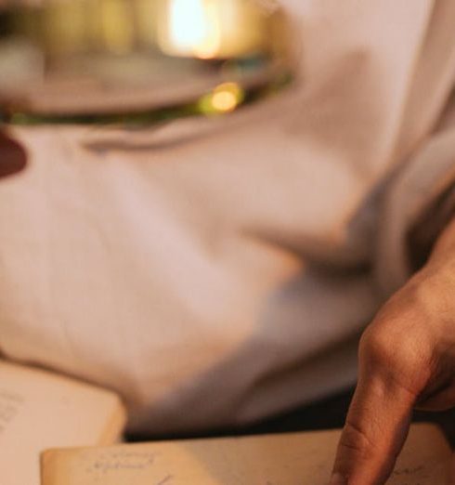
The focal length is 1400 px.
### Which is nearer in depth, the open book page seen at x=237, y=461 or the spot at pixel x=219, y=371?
the open book page seen at x=237, y=461

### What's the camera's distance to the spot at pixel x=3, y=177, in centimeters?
~59.4 cm

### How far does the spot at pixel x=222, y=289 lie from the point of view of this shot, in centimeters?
~60.4 cm

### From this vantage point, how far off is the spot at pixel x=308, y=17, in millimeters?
~614 mm

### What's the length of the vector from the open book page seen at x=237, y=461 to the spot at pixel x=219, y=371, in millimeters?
~99 mm

